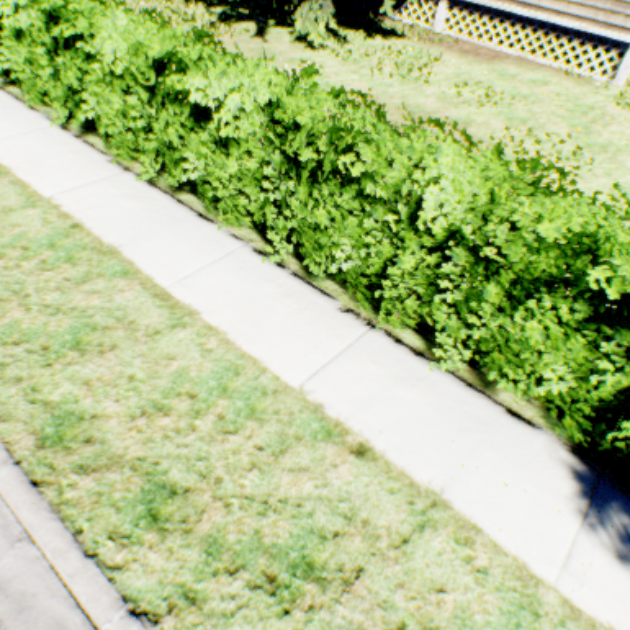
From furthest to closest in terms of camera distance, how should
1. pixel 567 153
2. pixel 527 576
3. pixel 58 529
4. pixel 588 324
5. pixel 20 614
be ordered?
pixel 567 153
pixel 588 324
pixel 527 576
pixel 58 529
pixel 20 614

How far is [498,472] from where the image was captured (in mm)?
4182

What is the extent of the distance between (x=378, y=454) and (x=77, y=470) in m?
2.21

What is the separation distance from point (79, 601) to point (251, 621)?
1.05 meters

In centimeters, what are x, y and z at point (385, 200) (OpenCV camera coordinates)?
(60, -100, 452)

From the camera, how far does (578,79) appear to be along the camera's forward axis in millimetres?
12815

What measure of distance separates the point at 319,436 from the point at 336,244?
1.93 metres

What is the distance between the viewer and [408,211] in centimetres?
443

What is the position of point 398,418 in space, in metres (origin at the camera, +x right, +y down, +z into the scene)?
(0.68, 0.84, 4.42)

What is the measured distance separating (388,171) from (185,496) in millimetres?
2913

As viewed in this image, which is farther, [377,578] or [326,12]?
[326,12]

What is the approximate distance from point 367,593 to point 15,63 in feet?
28.4

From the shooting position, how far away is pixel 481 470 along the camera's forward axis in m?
4.17

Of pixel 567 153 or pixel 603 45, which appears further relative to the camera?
pixel 603 45

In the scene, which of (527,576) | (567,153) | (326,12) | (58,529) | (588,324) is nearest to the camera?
(58,529)

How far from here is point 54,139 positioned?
7.14 m

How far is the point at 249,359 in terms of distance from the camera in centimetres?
465

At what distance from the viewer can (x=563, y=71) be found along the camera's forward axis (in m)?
13.2

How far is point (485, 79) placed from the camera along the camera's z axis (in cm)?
1194

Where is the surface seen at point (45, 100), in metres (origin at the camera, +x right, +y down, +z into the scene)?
(-4.48, -3.56, 8.28)

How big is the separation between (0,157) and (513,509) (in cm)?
708

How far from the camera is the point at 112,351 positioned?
4501 millimetres
